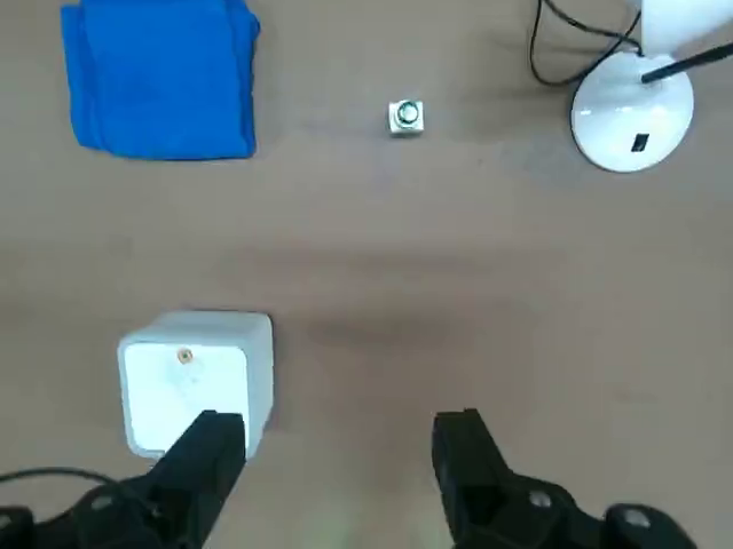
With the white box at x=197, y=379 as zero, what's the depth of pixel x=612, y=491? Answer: 16.4 cm
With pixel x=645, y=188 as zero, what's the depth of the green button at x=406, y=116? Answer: -8.5 cm
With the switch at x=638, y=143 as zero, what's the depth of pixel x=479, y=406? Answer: 9.6 cm
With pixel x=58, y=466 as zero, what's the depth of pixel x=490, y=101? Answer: -11.7 cm
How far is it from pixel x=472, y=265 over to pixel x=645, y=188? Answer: 23.3 cm
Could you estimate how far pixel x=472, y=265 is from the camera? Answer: 57.2 cm
